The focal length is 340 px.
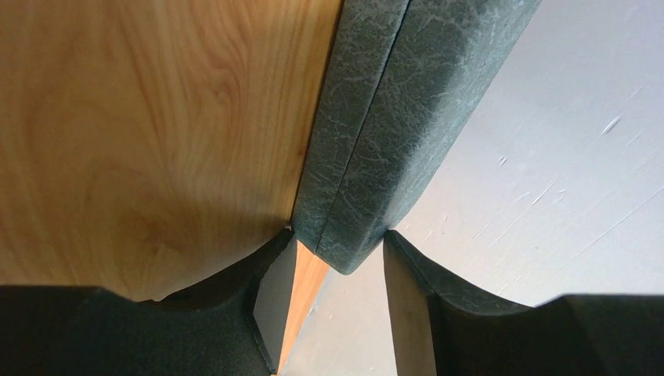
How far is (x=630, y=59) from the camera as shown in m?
0.132

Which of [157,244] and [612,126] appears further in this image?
[612,126]

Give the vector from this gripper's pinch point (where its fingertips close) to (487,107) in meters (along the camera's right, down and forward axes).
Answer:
(0.077, -0.061, 0.021)

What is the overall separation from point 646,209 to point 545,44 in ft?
0.286

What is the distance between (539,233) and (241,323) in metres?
0.172

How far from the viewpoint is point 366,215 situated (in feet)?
0.377

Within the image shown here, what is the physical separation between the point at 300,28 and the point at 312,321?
0.344 metres

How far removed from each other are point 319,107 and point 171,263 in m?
0.061

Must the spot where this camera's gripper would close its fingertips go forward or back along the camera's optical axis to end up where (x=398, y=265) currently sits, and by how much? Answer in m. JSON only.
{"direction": "back", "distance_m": 0.044}

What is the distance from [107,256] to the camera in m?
0.069

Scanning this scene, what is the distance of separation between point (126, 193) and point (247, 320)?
3.7 cm

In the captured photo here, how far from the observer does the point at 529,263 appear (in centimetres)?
19.4

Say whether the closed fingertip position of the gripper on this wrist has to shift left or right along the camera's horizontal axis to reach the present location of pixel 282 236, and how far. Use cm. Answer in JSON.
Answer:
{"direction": "left", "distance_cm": 2.1}

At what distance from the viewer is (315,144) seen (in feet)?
0.364

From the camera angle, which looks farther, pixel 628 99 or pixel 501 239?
pixel 501 239

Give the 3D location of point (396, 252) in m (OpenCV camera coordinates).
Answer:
(0.020, 0.020, 0.113)

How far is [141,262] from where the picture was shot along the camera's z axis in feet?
0.260

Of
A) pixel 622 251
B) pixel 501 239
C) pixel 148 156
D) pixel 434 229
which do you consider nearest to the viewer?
pixel 148 156

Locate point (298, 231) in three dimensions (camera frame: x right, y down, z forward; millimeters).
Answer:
(-16, 17, 142)

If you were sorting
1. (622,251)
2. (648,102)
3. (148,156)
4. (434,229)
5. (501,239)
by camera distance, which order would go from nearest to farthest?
(148,156) → (648,102) → (622,251) → (501,239) → (434,229)

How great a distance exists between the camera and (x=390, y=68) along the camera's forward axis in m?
0.082

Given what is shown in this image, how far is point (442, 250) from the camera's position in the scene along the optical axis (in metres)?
0.225

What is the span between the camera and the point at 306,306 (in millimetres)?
330

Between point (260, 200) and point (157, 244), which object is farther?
point (260, 200)

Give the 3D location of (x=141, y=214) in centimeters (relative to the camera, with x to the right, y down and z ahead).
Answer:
(-4.1, 0.5, 7.0)

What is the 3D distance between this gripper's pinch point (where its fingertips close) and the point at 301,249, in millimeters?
44

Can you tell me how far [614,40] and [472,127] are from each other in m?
0.066
